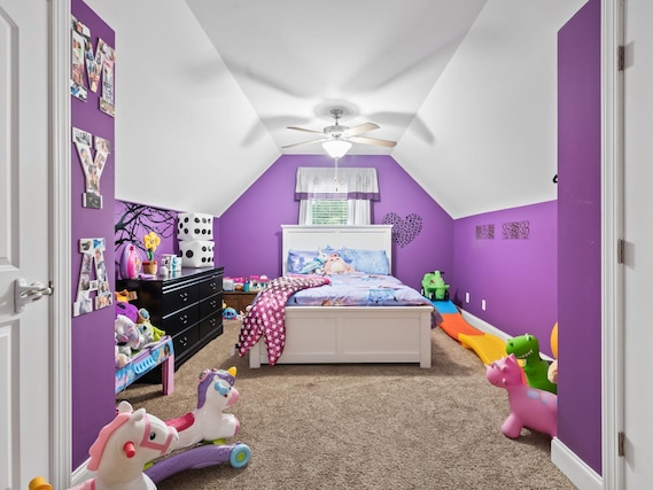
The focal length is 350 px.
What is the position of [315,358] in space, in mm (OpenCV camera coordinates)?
(-96, 1022, 3109)

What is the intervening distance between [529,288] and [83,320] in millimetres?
3397

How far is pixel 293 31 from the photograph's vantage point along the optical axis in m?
2.44

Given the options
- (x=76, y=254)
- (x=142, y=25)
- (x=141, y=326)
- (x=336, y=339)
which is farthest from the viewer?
(x=336, y=339)

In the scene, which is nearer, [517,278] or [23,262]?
[23,262]

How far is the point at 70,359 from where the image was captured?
1448mm

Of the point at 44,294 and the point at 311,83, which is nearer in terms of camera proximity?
the point at 44,294

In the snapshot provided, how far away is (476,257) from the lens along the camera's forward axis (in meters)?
4.50

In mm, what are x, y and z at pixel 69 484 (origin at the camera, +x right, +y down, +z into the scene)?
(-1036, 971, 1443)

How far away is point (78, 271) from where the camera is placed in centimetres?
152

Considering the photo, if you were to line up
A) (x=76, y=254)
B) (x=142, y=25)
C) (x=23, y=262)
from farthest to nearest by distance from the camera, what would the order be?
(x=142, y=25) > (x=76, y=254) > (x=23, y=262)

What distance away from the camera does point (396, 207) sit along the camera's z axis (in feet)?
18.3

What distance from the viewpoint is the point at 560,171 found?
1666 mm

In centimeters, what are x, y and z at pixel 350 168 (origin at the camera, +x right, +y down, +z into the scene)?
(40, -125, 560)

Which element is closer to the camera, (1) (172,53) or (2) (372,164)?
(1) (172,53)

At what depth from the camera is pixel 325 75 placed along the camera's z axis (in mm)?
3015

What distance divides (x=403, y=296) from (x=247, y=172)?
3122 mm

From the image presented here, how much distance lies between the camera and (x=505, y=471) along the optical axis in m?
1.65

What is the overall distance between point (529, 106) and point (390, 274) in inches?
130

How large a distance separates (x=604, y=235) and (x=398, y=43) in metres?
1.96

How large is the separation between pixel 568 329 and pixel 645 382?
0.43 metres

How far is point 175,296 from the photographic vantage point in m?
3.08

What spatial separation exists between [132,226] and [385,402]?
2.83m
